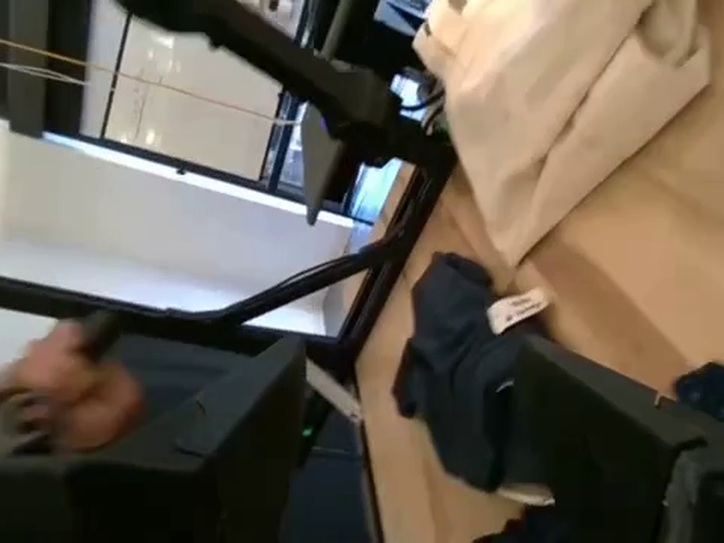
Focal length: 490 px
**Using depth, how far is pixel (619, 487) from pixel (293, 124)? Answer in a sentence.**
As the crow flies, pixel (619, 487) to pixel (293, 124) is 309.0 cm.

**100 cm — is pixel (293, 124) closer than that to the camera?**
no

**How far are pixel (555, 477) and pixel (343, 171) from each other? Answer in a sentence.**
The estimated distance from pixel (343, 171) to pixel (555, 477) is 98.0 cm.

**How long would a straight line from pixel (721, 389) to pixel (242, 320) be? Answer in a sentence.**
Pixel (242, 320) lies at a distance from pixel (721, 389) of about 59.6 cm.

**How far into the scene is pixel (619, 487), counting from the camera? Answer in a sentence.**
Pixel (619, 487) is at a depth of 6.8 cm.

